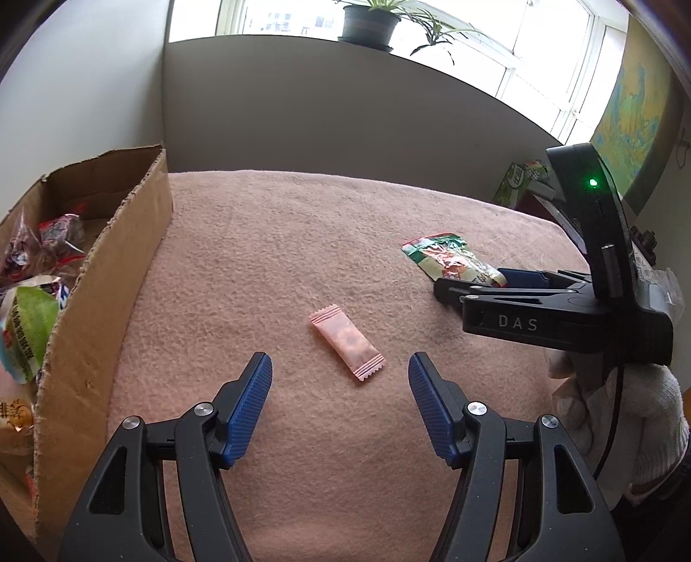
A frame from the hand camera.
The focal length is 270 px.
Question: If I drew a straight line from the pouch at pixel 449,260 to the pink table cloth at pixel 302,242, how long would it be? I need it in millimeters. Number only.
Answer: 122

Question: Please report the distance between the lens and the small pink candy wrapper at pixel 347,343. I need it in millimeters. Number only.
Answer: 148

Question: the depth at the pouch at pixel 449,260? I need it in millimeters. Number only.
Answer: 212

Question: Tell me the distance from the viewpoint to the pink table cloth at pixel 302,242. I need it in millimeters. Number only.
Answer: 198

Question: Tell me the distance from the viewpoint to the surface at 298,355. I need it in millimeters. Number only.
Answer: 139

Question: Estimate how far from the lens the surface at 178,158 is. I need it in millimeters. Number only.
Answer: 558

